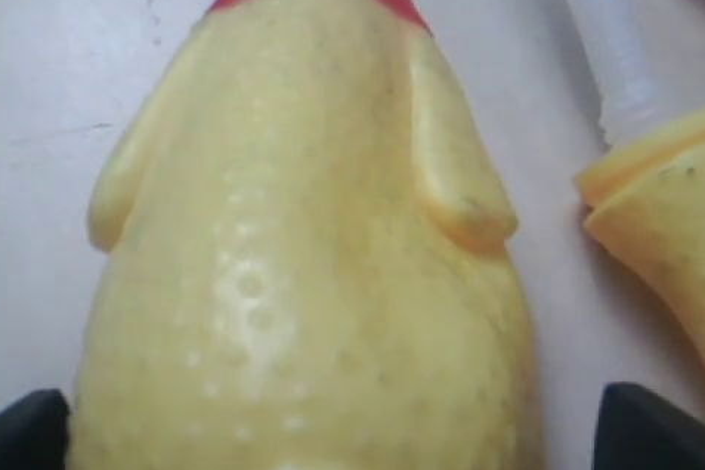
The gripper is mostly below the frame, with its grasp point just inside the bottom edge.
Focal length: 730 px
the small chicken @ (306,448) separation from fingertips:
4.3 centimeters
